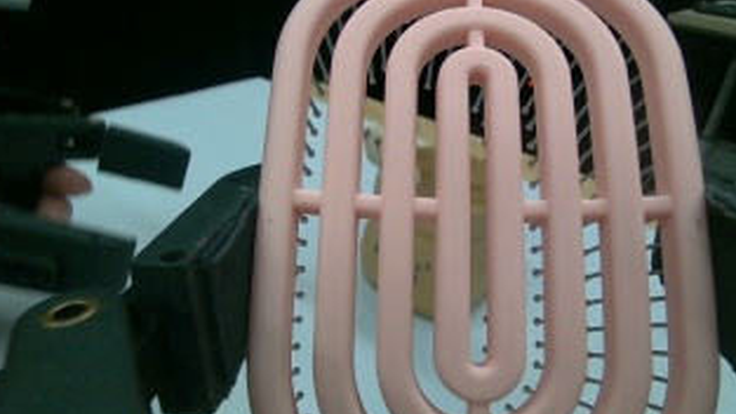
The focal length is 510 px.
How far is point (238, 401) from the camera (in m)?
0.229
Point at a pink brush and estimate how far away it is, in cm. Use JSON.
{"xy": [497, 17], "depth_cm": 8.8}
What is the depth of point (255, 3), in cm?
136.0
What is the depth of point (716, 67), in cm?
146.2
